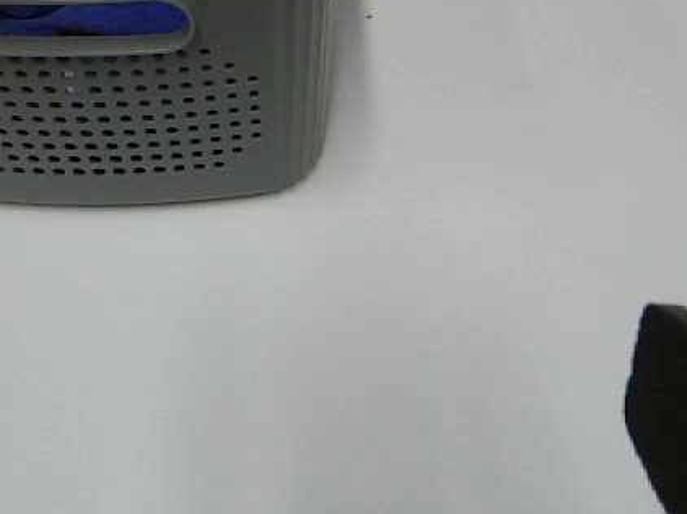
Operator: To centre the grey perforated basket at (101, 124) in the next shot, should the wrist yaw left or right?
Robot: Left
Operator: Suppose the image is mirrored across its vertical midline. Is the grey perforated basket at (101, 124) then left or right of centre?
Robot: Right
